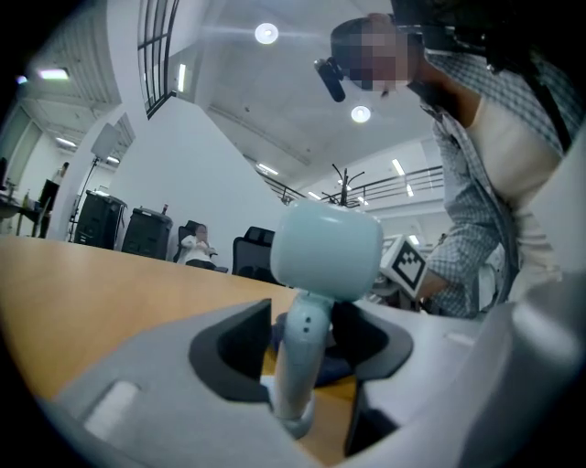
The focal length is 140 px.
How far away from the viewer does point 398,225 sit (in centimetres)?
332.9

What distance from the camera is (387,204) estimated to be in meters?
3.052

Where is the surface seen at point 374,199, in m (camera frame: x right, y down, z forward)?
(2.599, -1.097, 4.190)

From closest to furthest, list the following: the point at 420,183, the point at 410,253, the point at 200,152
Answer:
1. the point at 410,253
2. the point at 200,152
3. the point at 420,183

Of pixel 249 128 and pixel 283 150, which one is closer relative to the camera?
pixel 249 128

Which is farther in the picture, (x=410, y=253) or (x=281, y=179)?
(x=281, y=179)

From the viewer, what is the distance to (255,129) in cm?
446.1

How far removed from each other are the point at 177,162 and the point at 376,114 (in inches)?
196.11

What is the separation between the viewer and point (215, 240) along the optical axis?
2.196m

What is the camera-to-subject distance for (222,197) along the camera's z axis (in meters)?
2.317

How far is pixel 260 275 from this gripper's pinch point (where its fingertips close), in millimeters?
1189

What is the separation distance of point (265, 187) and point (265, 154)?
3.864m

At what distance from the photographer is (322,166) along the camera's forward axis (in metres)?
5.453

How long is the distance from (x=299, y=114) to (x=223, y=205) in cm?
393.3

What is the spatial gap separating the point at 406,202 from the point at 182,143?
4769mm

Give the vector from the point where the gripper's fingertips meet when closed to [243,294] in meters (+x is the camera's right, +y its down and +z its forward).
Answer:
(-0.171, 0.139, 0.278)

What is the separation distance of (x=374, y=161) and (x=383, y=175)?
847mm

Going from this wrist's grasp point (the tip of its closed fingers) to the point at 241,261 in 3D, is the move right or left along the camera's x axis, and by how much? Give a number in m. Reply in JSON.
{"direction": "left", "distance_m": 0.497}

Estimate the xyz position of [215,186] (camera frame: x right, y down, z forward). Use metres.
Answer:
(-1.455, -0.827, 2.225)

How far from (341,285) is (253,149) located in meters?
6.818

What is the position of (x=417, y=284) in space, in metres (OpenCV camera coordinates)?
(0.161, 0.070, 0.142)

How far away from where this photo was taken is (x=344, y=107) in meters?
3.133

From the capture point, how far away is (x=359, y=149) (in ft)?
13.558

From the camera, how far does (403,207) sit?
2847 millimetres

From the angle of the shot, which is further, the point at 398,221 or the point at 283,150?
the point at 283,150

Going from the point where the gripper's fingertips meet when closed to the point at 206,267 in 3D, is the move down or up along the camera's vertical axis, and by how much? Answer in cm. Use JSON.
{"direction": "down", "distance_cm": 40.9}

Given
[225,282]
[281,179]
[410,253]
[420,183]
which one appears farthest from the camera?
[281,179]
